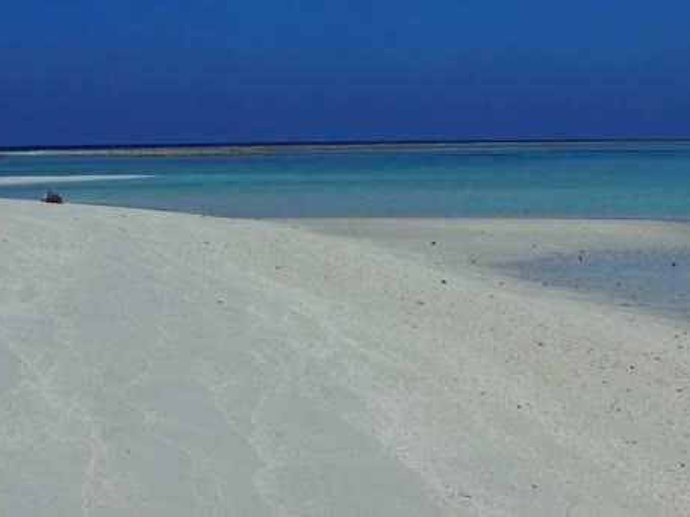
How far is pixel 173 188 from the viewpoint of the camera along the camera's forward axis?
35.8 m

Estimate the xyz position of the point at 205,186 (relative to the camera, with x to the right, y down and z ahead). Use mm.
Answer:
(-5150, -2644, 37150)

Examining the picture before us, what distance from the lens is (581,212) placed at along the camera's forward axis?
24.7 metres

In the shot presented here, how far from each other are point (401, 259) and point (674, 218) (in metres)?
10.6

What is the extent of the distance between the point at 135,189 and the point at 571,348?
27.9 meters

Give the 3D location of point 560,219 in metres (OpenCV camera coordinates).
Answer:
(4.69, -0.84, 22.15)

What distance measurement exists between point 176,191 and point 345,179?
38.3ft

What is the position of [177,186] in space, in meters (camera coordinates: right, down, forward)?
(-6.13, -2.64, 37.00)

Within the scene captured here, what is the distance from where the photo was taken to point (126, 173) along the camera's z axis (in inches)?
1970

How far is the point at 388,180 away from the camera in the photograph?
1678 inches

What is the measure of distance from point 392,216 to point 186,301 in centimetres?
1484

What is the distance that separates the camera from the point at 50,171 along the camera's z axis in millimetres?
52688

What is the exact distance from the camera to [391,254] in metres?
14.8

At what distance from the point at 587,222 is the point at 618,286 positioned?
921 centimetres

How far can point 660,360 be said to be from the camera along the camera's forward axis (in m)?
7.81

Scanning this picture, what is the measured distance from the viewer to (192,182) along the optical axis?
40786 millimetres

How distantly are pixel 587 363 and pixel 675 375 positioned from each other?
2.04ft

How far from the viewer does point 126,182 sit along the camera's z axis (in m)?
40.0
